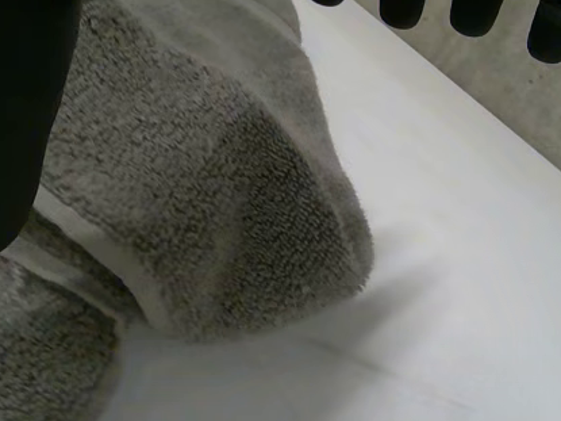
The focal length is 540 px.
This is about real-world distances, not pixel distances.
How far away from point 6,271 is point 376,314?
0.485 feet

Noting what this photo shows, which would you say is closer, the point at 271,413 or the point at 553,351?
the point at 271,413

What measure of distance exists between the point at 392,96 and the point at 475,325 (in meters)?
0.275

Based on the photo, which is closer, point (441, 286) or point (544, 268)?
point (441, 286)

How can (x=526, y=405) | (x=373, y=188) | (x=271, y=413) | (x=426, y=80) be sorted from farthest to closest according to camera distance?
(x=426, y=80)
(x=373, y=188)
(x=526, y=405)
(x=271, y=413)

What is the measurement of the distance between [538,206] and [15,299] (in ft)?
1.417

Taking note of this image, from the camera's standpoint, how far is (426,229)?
1.052ft

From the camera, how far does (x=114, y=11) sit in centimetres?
19.9

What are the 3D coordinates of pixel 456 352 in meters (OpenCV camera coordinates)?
(0.082, 0.066, 0.242)

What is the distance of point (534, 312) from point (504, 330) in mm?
44

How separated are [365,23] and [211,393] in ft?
1.919

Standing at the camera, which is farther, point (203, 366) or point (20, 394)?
point (203, 366)

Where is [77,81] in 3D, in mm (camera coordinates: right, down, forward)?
(-69, -44, 185)

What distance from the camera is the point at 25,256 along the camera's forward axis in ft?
0.534

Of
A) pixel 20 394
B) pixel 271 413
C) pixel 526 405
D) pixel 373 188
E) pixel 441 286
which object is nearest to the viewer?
pixel 20 394

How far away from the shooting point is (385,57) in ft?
1.911

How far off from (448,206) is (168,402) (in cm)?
25.9

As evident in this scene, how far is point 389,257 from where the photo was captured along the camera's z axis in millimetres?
276

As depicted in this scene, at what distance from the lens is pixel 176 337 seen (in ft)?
0.571

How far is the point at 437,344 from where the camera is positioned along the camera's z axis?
9.45 inches

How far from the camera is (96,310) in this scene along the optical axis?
0.164 metres

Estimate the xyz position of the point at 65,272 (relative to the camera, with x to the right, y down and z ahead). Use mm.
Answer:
(-65, 19, 165)

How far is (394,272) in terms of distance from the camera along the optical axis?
0.879 feet
